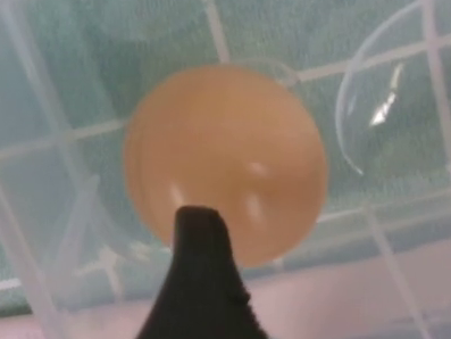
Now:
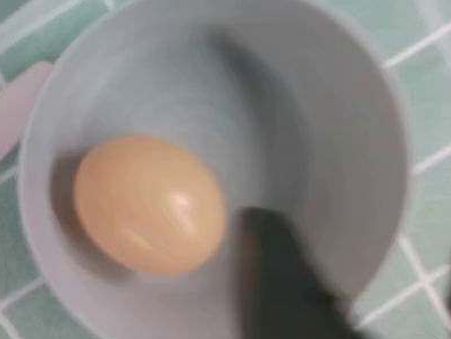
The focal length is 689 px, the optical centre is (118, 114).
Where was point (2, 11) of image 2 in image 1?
out of view
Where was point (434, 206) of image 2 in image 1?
out of view
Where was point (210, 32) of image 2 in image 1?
out of view
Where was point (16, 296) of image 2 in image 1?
out of view
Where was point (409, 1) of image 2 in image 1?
out of view
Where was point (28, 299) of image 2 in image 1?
out of view
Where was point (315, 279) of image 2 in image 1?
on the gripper
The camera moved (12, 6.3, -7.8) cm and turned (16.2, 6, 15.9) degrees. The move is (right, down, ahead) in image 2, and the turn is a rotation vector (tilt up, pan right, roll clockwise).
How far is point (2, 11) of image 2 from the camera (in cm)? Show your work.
Same point in image 1: out of view, so can't triangulate
Depth by eye ≈ 25.1 cm
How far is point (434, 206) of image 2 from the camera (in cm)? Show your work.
Same point in image 1: out of view, so can't triangulate
Depth by eye ≈ 26.2 cm
